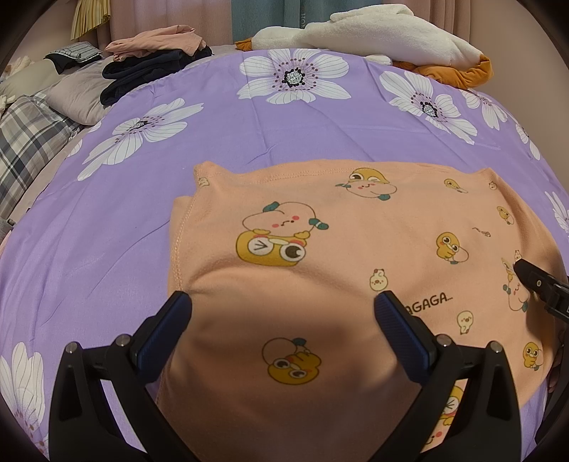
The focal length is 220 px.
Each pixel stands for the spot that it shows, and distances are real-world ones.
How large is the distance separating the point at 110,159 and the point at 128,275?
0.733ft

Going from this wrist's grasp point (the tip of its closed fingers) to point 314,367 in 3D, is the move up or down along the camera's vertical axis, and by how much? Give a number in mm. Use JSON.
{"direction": "down", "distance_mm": 22}

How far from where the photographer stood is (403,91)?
351 mm

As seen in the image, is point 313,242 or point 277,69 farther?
point 277,69

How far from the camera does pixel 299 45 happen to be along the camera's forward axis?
51.0 centimetres

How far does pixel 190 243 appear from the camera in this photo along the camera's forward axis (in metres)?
0.11

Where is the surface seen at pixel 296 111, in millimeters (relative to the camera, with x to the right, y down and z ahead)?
(16, -179, 288)

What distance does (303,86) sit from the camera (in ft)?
1.24

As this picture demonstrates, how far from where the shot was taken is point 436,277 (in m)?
0.10

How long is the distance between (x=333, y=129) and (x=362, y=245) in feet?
0.63

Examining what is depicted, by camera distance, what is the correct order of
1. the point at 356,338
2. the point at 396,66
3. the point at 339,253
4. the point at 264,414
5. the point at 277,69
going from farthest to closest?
1. the point at 396,66
2. the point at 277,69
3. the point at 339,253
4. the point at 356,338
5. the point at 264,414

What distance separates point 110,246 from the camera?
0.444ft

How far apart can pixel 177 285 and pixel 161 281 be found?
0.03m

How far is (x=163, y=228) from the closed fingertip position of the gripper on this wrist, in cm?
10.1

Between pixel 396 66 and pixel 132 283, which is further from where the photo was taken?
pixel 396 66

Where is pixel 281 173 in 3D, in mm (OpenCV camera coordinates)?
(-3, -44, 161)

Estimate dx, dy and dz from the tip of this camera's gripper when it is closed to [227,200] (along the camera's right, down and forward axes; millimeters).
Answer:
(-37, -55, 2)

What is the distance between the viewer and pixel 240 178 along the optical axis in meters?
0.16

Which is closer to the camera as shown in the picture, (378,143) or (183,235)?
(183,235)

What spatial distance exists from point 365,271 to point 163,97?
1.792 feet

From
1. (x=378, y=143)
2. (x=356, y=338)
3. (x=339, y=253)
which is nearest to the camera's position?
(x=356, y=338)

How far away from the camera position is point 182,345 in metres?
0.08

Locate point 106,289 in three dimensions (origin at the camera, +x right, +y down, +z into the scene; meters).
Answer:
(-0.127, 0.040, 0.111)

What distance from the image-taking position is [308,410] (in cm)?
6.6

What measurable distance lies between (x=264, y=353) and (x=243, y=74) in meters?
0.50

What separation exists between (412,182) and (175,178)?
21.4cm

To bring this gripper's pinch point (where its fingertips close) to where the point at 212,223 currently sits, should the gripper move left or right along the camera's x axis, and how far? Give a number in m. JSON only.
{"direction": "left", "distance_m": 0.040}
